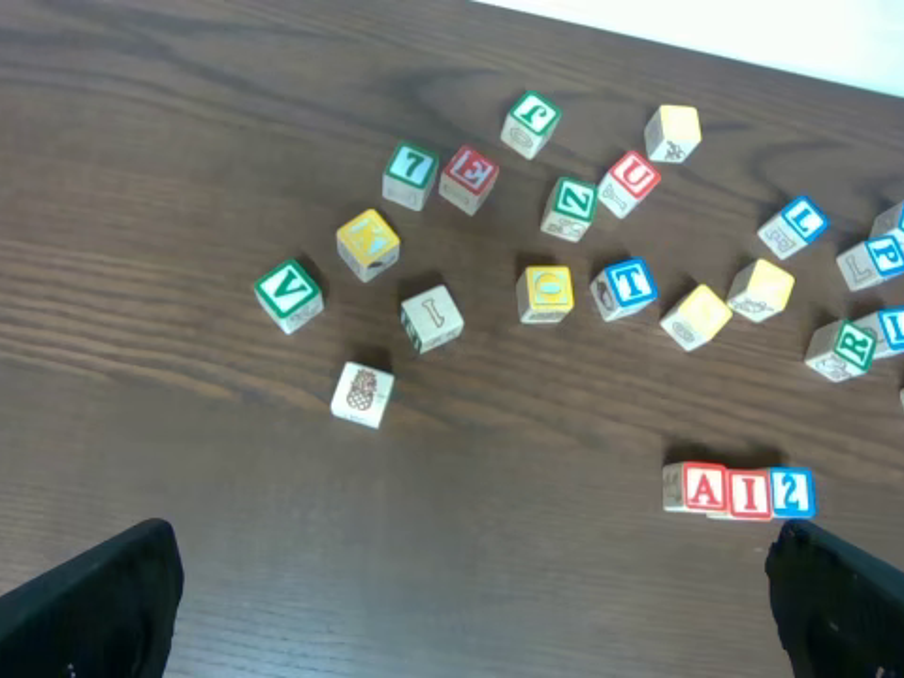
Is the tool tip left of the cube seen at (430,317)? No
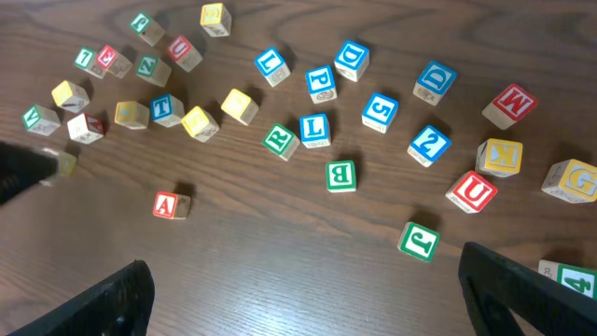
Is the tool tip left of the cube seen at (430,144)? Yes
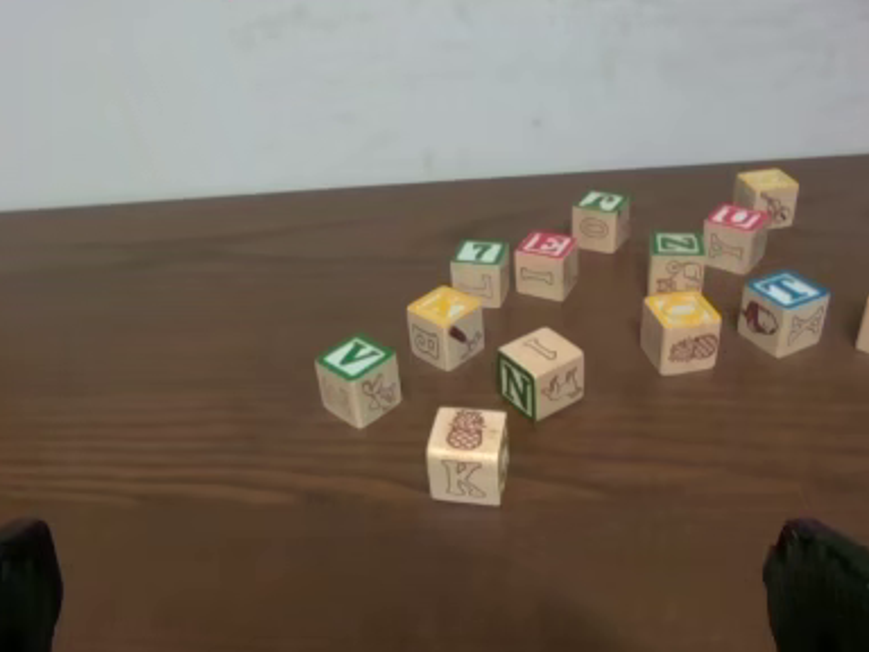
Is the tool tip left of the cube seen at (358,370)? No
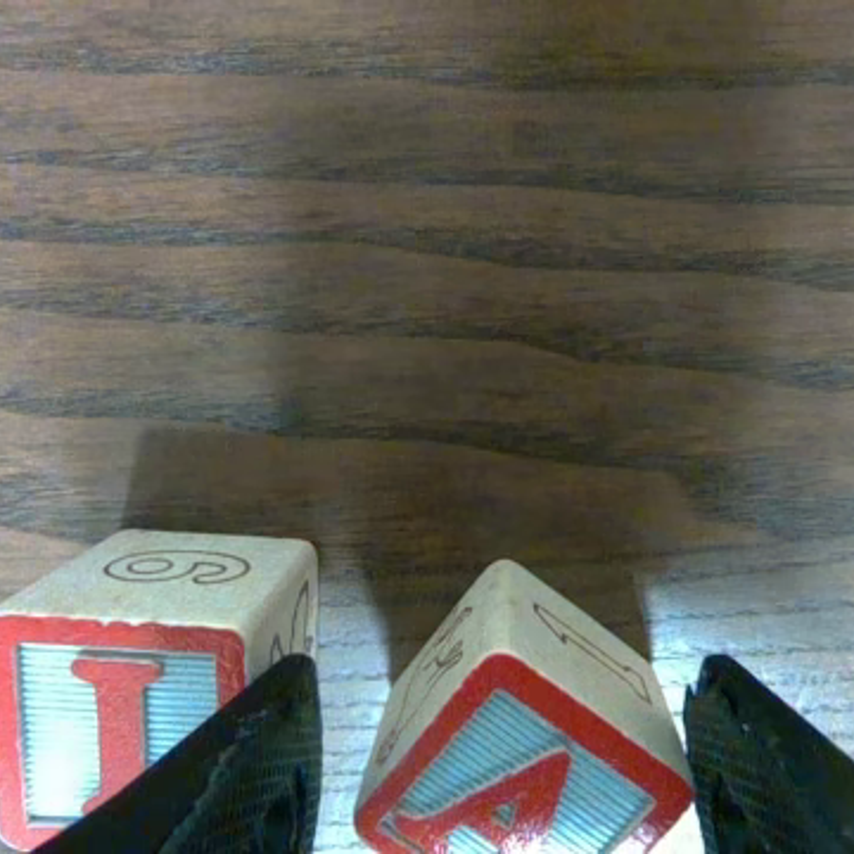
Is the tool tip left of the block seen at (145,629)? No
